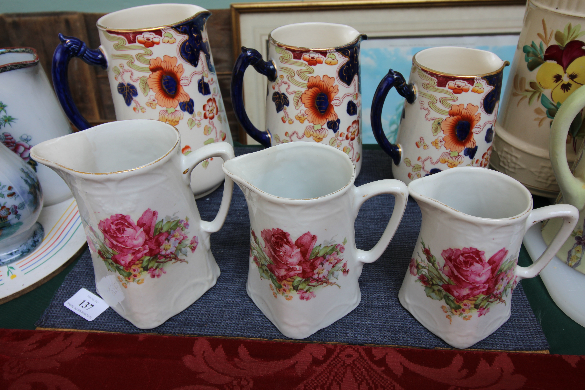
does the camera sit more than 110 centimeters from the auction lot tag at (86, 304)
Nope
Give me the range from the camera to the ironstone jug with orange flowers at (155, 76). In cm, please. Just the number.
57.7
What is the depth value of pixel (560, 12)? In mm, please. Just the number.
550
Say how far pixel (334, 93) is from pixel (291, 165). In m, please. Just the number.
0.110
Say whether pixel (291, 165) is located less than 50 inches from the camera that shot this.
Yep
